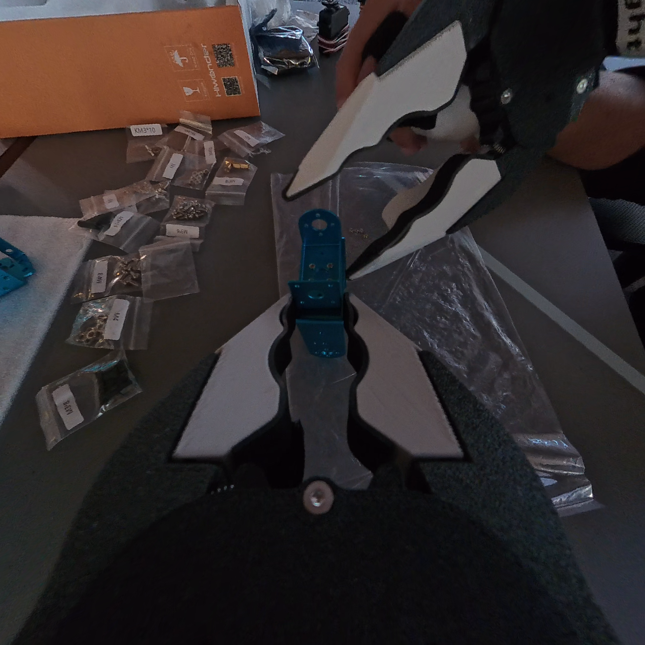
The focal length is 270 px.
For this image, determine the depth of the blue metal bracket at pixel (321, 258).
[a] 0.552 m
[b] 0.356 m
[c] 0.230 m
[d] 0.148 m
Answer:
d
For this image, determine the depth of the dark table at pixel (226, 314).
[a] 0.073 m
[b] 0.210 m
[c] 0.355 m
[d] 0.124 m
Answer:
b
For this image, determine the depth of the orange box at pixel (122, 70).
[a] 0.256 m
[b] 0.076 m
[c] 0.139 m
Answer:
a
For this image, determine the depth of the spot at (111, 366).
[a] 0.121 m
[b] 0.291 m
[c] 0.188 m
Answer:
c
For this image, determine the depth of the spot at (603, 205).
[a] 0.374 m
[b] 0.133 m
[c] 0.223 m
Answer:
a
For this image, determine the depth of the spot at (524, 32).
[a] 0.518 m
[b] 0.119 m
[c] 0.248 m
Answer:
b
